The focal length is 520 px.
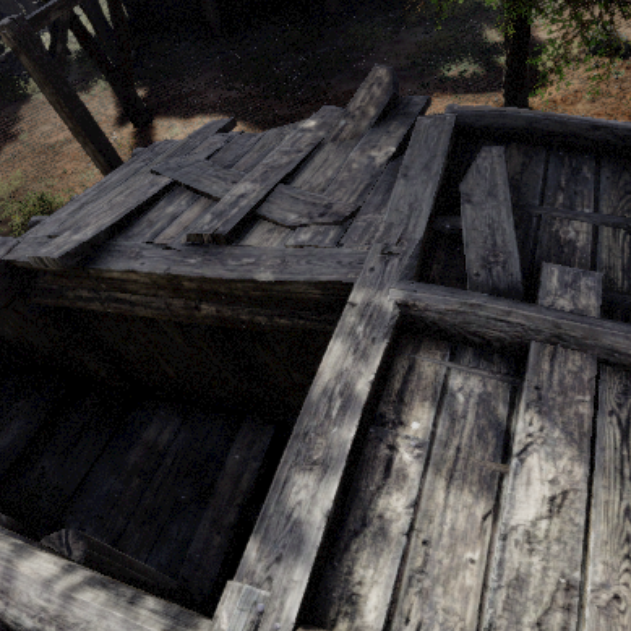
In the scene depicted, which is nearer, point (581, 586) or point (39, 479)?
point (581, 586)

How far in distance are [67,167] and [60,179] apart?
1.74 ft

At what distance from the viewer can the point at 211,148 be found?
6654 mm

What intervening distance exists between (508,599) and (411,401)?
3.67ft

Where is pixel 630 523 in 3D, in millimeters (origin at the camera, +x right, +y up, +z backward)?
(1629, -1049, -2783)

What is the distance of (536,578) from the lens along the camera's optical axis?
8.94 feet

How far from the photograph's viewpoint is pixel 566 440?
9.84ft

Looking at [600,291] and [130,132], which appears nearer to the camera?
[600,291]

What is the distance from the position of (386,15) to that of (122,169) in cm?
1232

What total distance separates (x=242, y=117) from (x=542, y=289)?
11624 millimetres

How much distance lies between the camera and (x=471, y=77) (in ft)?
37.8

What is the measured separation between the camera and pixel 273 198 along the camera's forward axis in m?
4.93

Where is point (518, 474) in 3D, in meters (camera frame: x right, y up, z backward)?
(1.12, -0.85, -2.95)

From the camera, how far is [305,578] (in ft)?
9.08

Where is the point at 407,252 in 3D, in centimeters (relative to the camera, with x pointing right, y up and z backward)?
(70, 49, -382)

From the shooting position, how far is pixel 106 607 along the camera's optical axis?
2984 mm

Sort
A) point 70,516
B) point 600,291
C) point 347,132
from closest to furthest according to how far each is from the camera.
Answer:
1. point 600,291
2. point 347,132
3. point 70,516

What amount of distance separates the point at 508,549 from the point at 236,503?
4.27 metres

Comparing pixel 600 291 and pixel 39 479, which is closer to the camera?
pixel 600 291

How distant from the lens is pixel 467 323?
3.42m

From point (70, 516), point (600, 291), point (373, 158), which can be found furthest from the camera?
point (70, 516)

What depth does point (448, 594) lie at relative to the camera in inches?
110

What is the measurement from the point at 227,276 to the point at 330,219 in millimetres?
982
